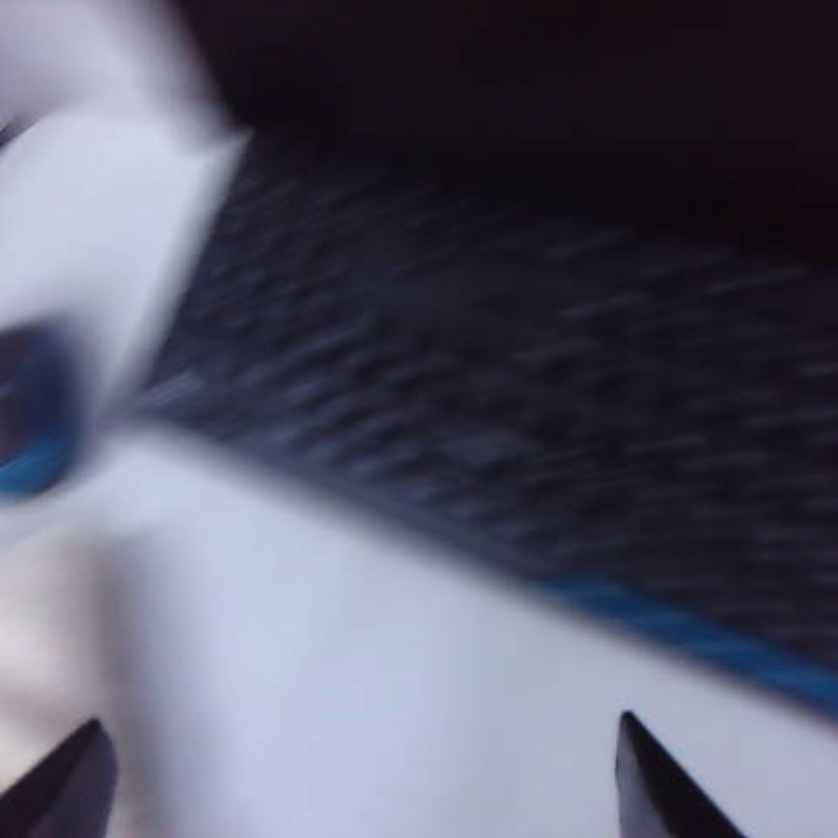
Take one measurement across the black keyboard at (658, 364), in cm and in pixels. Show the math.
Physical size ≈ 13.2 cm
Endpoints: (562, 594), (712, 237)
Size in pixels = √((712 − 562)² + (594 − 237)²) = 387 px
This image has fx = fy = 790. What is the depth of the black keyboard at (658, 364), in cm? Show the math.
Depth = focal length × physical size ÷ size in pixels = 790 × 13.2 ÷ 387 = 26.9 cm
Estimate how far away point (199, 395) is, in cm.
33.5
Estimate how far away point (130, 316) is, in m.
0.395
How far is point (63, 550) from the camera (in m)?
0.338
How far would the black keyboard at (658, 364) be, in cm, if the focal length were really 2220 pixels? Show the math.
Depth = focal length × physical size ÷ size in pixels = 2220 × 13.2 ÷ 387 = 75.7 cm
